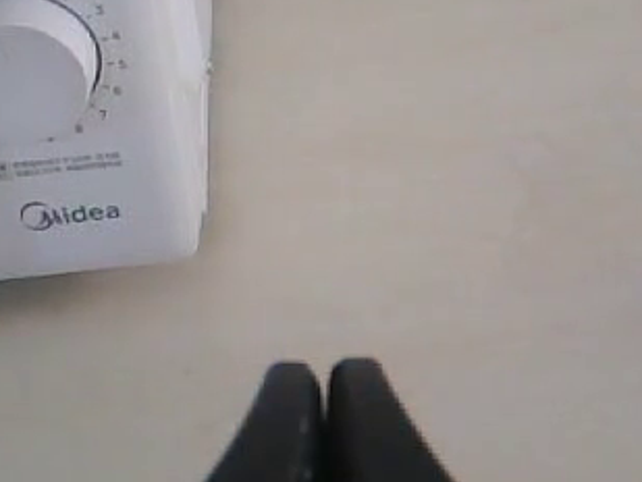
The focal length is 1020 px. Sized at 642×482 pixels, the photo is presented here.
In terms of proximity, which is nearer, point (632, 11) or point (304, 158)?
point (304, 158)

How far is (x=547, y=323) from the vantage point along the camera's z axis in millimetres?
373

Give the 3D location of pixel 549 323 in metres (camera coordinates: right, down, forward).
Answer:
(0.082, 0.029, 0.373)

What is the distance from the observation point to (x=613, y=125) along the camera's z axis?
46.6cm

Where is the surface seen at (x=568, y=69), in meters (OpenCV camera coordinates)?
(0.124, -0.086, 0.507)

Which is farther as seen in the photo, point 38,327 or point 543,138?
point 543,138

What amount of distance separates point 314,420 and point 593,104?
0.41m

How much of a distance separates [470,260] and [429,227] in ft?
0.09

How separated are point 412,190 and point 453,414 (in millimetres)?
125

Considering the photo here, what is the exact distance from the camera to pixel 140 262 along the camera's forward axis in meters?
0.39

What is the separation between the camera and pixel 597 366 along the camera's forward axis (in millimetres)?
355

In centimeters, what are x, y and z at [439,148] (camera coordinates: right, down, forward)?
(5.4, -4.2, 46.4)

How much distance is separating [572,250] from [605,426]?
88 millimetres

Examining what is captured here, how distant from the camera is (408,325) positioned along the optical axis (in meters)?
0.38

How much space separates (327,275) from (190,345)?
0.06m

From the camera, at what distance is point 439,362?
36.2 cm

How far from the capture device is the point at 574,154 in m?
0.45

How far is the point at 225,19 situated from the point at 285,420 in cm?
50.6

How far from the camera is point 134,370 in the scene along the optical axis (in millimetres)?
372

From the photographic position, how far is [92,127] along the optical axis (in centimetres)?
34.6

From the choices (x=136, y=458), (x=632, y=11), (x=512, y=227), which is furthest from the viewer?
(x=632, y=11)

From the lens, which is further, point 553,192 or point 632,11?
point 632,11

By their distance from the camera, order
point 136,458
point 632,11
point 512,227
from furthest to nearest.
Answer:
1. point 632,11
2. point 512,227
3. point 136,458
